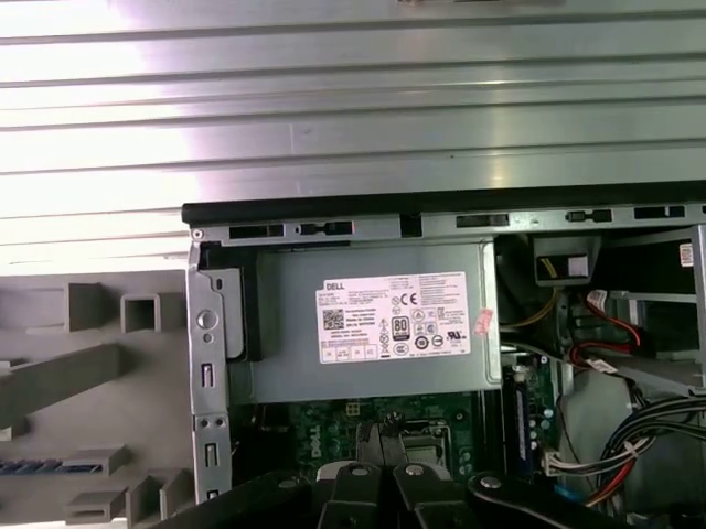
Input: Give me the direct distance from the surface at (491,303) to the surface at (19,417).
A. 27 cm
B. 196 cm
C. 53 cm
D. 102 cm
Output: A
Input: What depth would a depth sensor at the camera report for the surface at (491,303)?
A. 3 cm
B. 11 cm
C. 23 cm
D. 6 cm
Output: C
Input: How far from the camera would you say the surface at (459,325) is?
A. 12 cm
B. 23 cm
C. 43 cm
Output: B
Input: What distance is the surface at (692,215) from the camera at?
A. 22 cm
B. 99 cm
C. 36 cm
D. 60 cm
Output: A
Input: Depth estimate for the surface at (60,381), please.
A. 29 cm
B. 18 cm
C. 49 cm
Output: A
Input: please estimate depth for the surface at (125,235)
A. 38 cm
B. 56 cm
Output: A
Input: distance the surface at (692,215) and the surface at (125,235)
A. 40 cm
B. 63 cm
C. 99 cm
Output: A
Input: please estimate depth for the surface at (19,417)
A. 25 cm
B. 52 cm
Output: A
